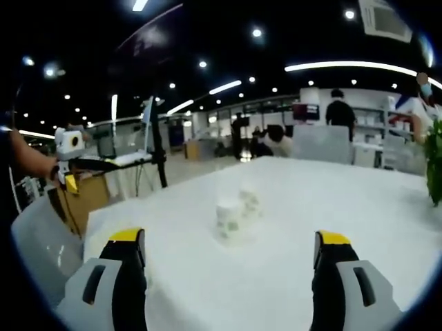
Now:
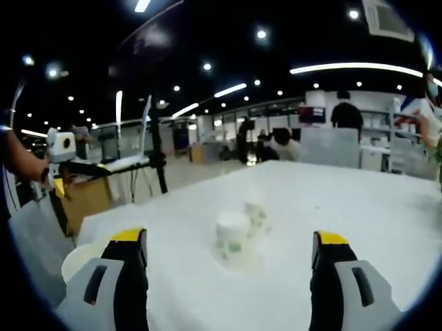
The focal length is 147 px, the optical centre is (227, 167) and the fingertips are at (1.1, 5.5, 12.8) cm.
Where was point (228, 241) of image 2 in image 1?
[226, 232]
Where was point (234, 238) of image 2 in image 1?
[231, 230]
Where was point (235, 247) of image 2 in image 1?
[233, 237]
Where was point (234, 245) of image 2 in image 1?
[232, 236]
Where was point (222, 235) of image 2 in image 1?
[219, 227]
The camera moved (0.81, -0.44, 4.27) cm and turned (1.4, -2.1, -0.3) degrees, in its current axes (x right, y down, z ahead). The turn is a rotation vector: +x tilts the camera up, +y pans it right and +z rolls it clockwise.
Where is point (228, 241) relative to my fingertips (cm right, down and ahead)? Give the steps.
Same point in image 1: (226, 232)
Lens distortion: too large to triangulate
Depth ≈ 19.2 cm
Right of the camera ≈ 0.1 cm
Down from the camera ≈ 10.6 cm
From the fingertips = (right, down, depth) − fingertips = (0.1, 10.6, 19.2) − (1.1, 5.5, 12.8) = (-1.0, 5.1, 6.4) cm
If I closed now, would that point be between the fingertips? no
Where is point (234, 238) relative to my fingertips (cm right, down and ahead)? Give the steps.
Same point in image 1: (231, 230)
Lens distortion: too large to triangulate
Depth ≈ 19.0 cm
Right of the camera ≈ 1.0 cm
Down from the camera ≈ 10.1 cm
From the fingertips = (right, down, depth) − fingertips = (1.0, 10.1, 19.0) − (1.1, 5.5, 12.8) = (-0.1, 4.6, 6.2) cm
If I closed now, would that point be between the fingertips? no
